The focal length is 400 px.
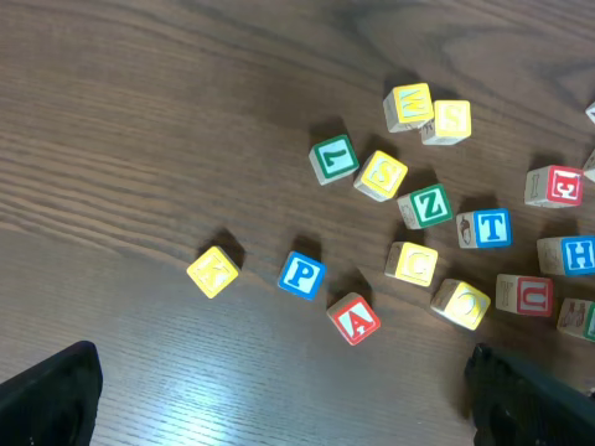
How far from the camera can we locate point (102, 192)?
343 millimetres

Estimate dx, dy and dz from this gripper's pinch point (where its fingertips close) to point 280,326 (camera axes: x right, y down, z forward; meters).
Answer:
(-0.010, 0.055, 0.252)

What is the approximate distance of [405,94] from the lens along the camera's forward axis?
33.7cm

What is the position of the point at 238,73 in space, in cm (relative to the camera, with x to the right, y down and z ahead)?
(-5.3, -13.4, 35.9)

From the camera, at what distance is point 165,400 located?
1.103ft

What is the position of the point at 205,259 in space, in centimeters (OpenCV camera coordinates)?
(-7.3, 2.9, 31.6)

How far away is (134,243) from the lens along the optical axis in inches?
13.47

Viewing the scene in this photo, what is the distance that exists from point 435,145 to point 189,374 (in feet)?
0.97

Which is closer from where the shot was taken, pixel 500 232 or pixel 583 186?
pixel 500 232

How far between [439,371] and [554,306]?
0.12m

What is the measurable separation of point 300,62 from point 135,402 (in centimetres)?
33.0

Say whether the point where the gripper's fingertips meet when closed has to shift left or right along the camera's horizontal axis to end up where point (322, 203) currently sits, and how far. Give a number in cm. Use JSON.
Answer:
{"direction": "right", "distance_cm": 2.7}

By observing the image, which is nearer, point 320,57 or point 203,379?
point 203,379

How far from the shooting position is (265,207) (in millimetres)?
353

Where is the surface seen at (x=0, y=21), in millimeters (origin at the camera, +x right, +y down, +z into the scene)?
(-266, -180, 346)

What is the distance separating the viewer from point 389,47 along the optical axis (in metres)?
0.37

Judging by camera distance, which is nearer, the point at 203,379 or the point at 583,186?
the point at 203,379

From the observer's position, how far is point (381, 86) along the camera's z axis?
0.37 meters

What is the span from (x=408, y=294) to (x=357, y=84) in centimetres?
19.3

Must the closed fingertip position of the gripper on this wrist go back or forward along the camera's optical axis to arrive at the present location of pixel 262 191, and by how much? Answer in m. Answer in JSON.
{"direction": "forward", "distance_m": 0.258}

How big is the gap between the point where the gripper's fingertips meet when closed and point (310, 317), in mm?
260

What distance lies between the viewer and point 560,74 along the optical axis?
0.38 metres

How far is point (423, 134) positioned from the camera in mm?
362

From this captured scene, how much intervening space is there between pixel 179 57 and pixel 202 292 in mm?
210

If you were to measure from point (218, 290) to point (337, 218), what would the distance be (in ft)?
0.39
